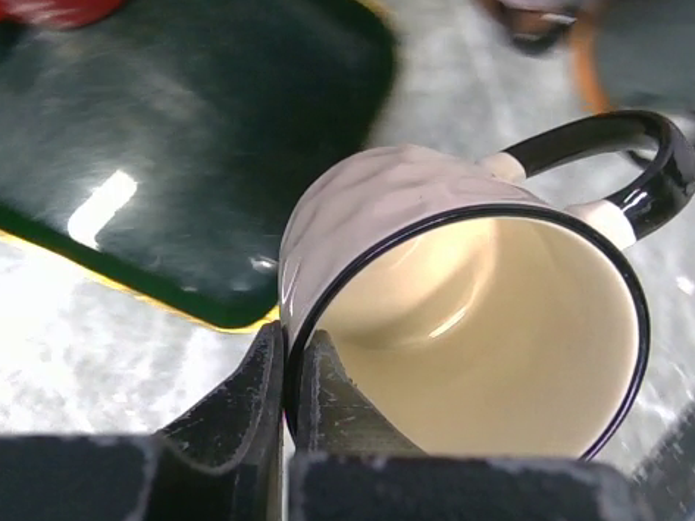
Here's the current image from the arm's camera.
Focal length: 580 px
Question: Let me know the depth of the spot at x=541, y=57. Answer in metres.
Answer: ~0.338 m

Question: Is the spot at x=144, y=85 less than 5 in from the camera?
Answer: no

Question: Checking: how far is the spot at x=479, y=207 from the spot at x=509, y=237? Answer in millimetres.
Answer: ~67 mm

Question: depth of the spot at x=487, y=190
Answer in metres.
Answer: ~0.134 m

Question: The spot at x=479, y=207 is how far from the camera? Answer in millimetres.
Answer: ~122 mm

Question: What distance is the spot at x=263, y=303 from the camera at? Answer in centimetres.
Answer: ~30.9 cm

